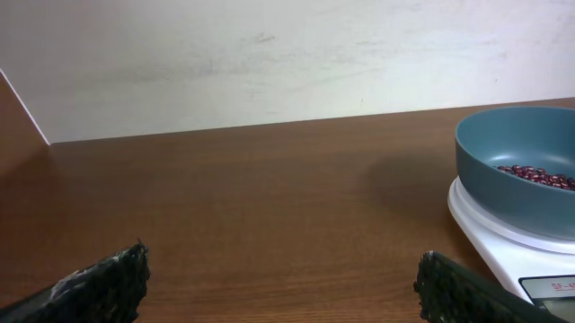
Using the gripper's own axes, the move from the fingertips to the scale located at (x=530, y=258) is 21.3 cm to the right, 11.5 cm down and 11.9 cm forward.
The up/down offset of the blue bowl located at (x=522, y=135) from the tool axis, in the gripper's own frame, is 4.9 cm down.
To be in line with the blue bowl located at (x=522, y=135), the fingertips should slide 27.3 cm to the right.
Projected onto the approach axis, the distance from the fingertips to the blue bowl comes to 24.6 cm.
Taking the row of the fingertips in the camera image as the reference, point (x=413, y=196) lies above it.
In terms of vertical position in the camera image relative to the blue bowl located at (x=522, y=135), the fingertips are further down.
